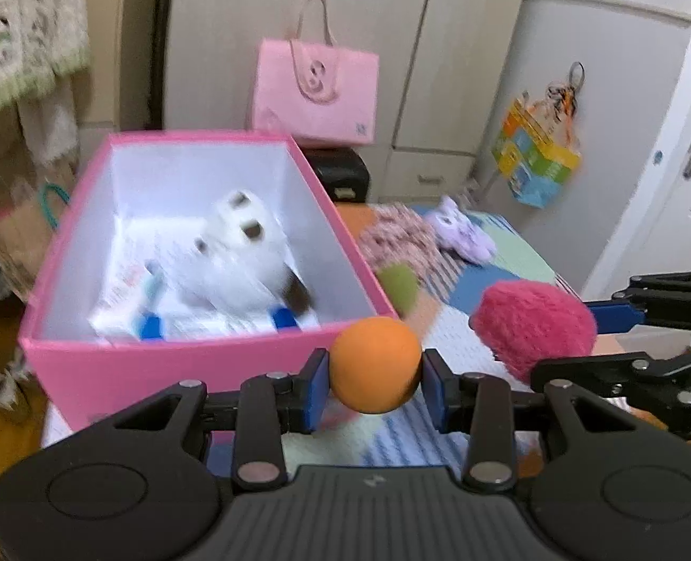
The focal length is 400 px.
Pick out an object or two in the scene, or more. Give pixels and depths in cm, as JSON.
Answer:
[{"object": "pink box", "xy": [172, 366], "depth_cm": 18.0}, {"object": "shaggy white plush toy", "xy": [241, 262], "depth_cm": 31.5}, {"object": "orange ball", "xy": [374, 364], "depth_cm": 13.2}]

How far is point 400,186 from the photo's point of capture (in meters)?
1.340

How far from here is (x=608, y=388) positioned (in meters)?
0.135

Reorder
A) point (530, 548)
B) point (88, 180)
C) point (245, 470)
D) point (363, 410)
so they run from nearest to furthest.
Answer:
1. point (530, 548)
2. point (245, 470)
3. point (363, 410)
4. point (88, 180)

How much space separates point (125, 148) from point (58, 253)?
0.199 meters

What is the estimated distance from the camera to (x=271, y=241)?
0.358m

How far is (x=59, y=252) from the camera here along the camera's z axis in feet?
0.690

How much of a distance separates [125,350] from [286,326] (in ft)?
0.544

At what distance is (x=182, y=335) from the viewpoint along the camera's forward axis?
0.286 meters

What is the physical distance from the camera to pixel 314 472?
6.3 centimetres

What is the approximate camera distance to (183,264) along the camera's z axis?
0.380m

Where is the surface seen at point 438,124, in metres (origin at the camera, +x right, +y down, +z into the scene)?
(0.306, -0.518, 1.219)

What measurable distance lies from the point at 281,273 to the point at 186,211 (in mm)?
182

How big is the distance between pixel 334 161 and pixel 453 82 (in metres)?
0.512

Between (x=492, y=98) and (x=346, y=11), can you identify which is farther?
(x=492, y=98)

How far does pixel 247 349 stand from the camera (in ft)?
0.621

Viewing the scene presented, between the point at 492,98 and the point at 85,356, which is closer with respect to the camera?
the point at 85,356

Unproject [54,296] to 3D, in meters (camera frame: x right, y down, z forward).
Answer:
(-0.180, 0.012, 0.196)
